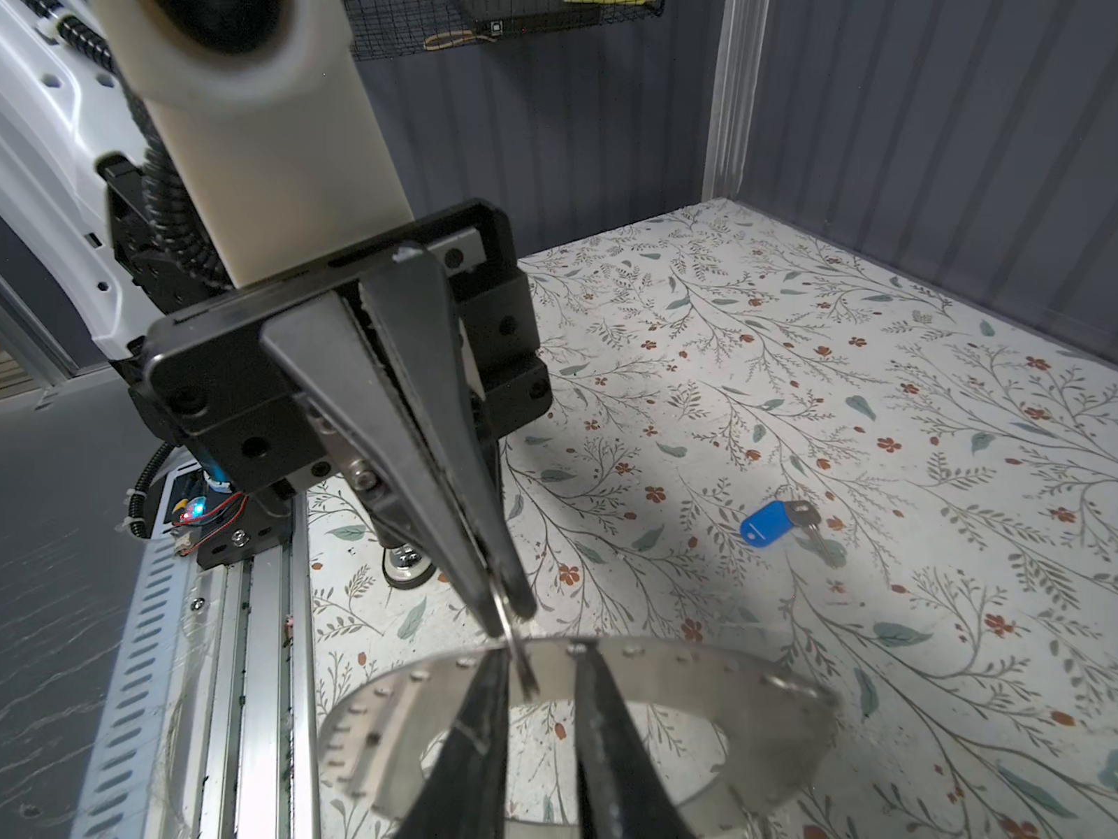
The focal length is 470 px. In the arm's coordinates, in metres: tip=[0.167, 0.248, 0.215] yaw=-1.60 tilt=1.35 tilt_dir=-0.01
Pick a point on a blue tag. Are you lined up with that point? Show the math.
Blue tag: at (765, 526)
Spot straight below the gripper: (537, 676)
Gap right in the picture ~ 0.153 m
Gap up in the picture ~ 0.175 m
Picture right, in the arm's axes = (cos(yaw), sin(yaw)) = (cos(-1.60), sin(-1.60)) = (-0.029, -1.000)
Picture up, in the arm's axes = (-sin(yaw), cos(yaw)) = (1.000, -0.029)
Move = gap right * picture right + gap up * picture up = 0.153 * (-0.029, -1.000) + 0.175 * (1.000, -0.029) = (0.171, -0.158) m
New position = tip + move = (0.167, 0.248) + (0.171, -0.158) = (0.338, 0.090) m
Length of the move = sqrt(0.171**2 + (-0.158)**2) = 0.233 m
Lined up (within 0.02 m)? 0.233 >= 0.02, so no
